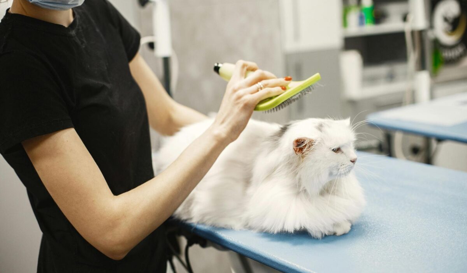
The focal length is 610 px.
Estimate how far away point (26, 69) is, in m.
0.909
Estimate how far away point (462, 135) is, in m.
1.332
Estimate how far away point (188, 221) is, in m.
1.086
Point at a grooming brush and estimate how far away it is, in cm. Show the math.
Pixel: (275, 100)
Opposite edges: (214, 70), (310, 91)
Size in pixels = sqrt((310 - 214)^2 + (91 - 70)^2) = 98 px
Physical size ≈ 16.5 cm
Distance = focal length * physical size / size in pixels = 610 * 16.5 / 98 = 102.7 cm
